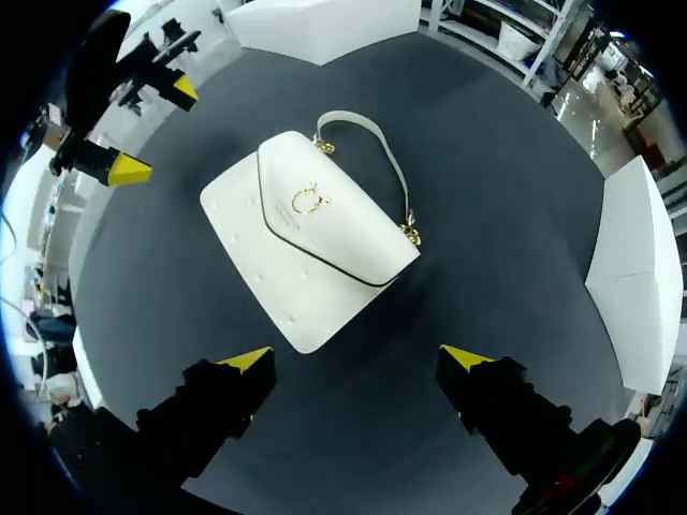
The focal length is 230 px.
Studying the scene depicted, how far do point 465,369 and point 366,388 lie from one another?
0.165m

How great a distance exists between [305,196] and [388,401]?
222 millimetres

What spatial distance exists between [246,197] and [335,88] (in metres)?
0.247

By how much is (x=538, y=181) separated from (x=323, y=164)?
12.12 inches

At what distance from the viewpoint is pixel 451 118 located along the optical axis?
0.262 metres

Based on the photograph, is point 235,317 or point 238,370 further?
point 235,317

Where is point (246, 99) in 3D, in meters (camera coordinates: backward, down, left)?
(-0.293, -0.303, 0.197)

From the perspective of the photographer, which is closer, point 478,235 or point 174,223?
point 478,235

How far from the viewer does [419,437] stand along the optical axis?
201 mm

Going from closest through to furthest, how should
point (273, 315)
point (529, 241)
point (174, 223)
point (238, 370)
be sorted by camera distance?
point (238, 370), point (273, 315), point (529, 241), point (174, 223)

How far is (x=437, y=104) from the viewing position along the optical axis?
26.8cm

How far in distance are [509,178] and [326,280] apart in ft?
0.906

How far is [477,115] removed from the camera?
26.3 centimetres

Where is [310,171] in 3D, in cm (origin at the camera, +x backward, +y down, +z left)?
(-19.6, -8.9, 4.2)

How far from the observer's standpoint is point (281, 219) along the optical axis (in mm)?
186

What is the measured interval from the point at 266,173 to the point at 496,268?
0.267 m

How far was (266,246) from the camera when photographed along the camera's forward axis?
0.184m

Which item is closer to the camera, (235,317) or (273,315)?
(273,315)

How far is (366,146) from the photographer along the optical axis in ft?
0.849

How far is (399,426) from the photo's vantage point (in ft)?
0.673

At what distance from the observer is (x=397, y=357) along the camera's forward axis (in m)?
0.219

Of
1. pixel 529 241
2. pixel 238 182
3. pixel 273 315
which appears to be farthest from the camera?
pixel 529 241

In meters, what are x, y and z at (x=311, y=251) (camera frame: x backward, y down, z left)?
(-0.181, -0.012, 0.035)
